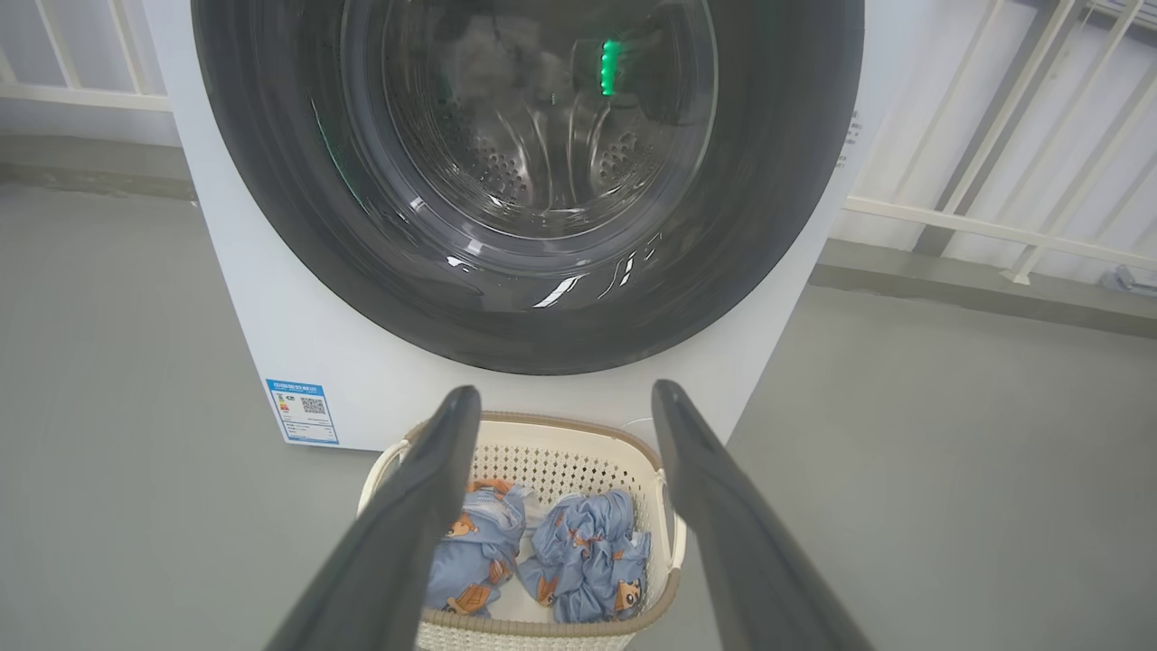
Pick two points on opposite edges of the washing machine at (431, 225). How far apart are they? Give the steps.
Actual span ≈ 59.7 cm
Endpoints: (207, 225), (830, 225)
Span in pixels = 830 − 207 = 623 px
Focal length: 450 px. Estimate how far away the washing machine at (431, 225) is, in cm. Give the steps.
Depth = focal length × actual span / span in pixels = 450 × 59.7 / 623 = 43.1 cm
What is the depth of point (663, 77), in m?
0.366
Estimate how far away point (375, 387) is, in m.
0.530
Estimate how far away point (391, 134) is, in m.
0.394
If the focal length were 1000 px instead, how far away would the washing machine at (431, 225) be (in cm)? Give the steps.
Depth = focal length × actual span / span in pixels = 1000 × 59.7 / 623 = 95.8 cm
